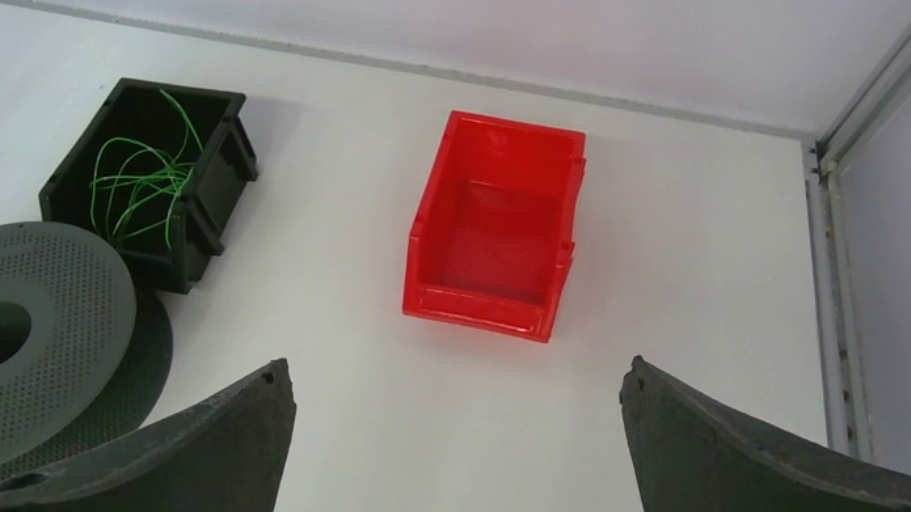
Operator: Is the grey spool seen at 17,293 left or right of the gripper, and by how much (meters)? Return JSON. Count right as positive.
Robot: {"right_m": -0.327}
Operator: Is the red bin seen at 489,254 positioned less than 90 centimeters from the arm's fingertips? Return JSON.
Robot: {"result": true}
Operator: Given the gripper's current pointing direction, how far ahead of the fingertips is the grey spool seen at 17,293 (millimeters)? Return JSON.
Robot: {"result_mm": 186}
